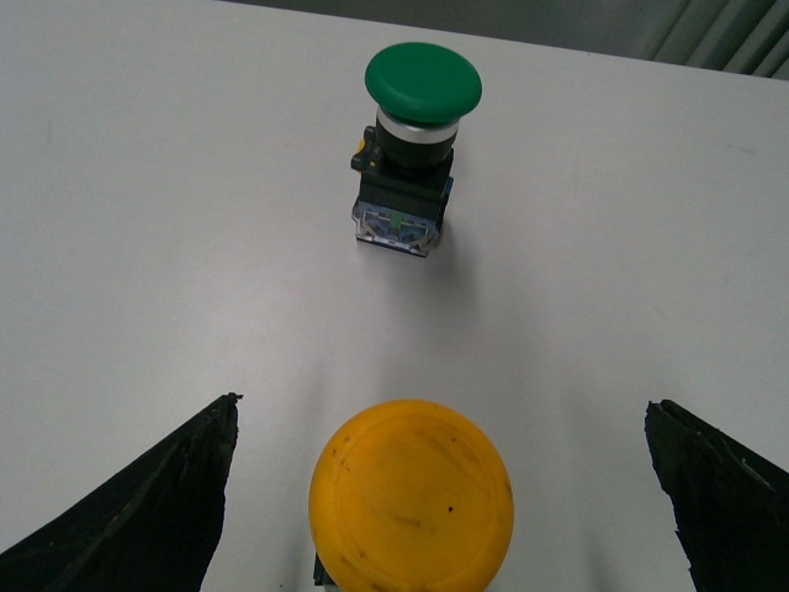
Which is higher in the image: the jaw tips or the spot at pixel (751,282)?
The spot at pixel (751,282) is higher in the image.

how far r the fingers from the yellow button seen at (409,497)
Around 2.1cm to the yellow button seen at (409,497).

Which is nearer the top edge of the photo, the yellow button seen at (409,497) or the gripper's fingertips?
The gripper's fingertips are nearer the top of the photo than the yellow button seen at (409,497).

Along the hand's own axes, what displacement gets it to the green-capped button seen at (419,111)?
It's 0.1cm to the left, 4.5cm up and 8.4cm forward.

